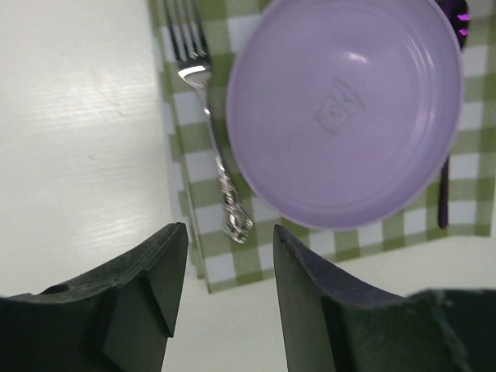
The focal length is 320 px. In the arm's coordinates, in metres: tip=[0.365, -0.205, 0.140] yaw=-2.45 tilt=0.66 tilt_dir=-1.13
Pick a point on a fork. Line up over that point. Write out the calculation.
Fork: at (216, 151)
Where the gripper would land: (207, 176)
Offset right in the picture ≈ 0.007 m
Offset up in the picture ≈ 0.021 m
Picture right, in the arm's axes = (cos(yaw), sin(yaw)) = (cos(-2.45), sin(-2.45)) = (-0.770, -0.638)
Picture up, in the arm's axes = (-sin(yaw), cos(yaw)) = (0.638, -0.770)
Move = offset right × picture right + offset up × picture up = 0.007 × (-0.770, -0.638) + 0.021 × (0.638, -0.770) = (0.008, -0.021) m
Goal = tip + move = (0.365, -0.205) + (0.008, -0.021) = (0.373, -0.226) m
Length of the move = √(0.008² + (-0.021)²) = 0.022 m
Lined up to begin with (within 0.02 m)? 0.022 ≥ 0.02, so no
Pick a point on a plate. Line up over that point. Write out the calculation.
Plate: at (345, 109)
Where the gripper would land: (207, 176)
Offset right in the picture ≈ 0.118 m
Offset up in the picture ≈ 0.054 m
Picture right, in the arm's axes = (cos(yaw), sin(yaw)) = (cos(-2.45), sin(-2.45)) = (-0.770, -0.638)
Picture up, in the arm's axes = (-sin(yaw), cos(yaw)) = (0.638, -0.770)
Move = offset right × picture right + offset up × picture up = 0.118 × (-0.770, -0.638) + 0.054 × (0.638, -0.770) = (-0.056, -0.117) m
Goal = tip + move = (0.365, -0.205) + (-0.056, -0.117) = (0.309, -0.322) m
Length of the move = √((-0.056)² + (-0.117)²) = 0.130 m
Lined up to begin with (within 0.02 m)? 0.130 ≥ 0.02, so no
